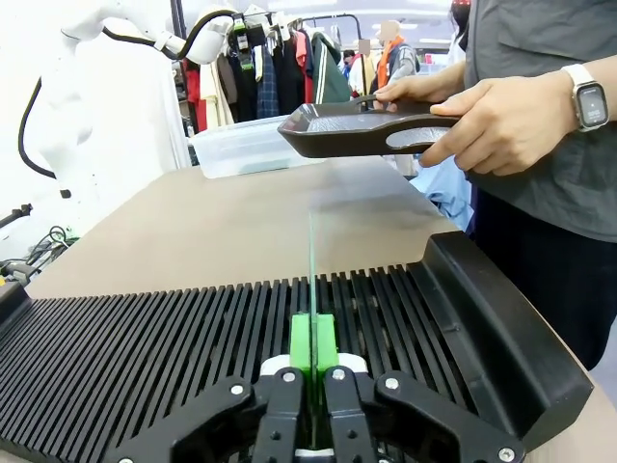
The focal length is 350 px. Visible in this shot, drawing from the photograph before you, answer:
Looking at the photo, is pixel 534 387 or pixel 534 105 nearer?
pixel 534 387

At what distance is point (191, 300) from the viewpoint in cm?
27.5

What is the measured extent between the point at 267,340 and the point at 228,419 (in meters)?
0.12

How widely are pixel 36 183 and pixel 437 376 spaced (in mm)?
1762

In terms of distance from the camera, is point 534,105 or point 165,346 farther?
point 534,105

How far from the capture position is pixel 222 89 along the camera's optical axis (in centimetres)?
184.8

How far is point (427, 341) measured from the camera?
201mm

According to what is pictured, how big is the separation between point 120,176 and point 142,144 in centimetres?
24.0

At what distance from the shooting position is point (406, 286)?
0.843 feet

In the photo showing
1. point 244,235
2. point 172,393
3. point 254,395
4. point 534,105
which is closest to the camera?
point 254,395

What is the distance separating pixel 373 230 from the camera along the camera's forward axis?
0.39m

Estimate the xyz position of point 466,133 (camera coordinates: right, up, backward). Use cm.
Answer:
(13.7, 9.2, -27.3)

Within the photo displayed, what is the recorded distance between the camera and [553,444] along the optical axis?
123 mm

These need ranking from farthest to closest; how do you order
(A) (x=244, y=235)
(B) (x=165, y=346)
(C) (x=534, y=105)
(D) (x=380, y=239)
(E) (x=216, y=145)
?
1. (E) (x=216, y=145)
2. (A) (x=244, y=235)
3. (D) (x=380, y=239)
4. (C) (x=534, y=105)
5. (B) (x=165, y=346)

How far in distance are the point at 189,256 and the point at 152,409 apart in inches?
9.54

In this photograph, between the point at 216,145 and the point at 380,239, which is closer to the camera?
the point at 380,239

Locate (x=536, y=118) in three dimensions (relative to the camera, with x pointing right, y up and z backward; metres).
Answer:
(0.198, 0.105, -0.246)

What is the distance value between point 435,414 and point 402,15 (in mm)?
7074

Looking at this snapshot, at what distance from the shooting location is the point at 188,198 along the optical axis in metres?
0.65

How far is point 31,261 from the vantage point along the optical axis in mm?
763

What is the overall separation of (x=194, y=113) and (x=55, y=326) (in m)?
2.00

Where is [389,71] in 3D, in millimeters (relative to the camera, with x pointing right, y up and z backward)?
(756, 1562, -2952)

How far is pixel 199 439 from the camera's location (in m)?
0.09
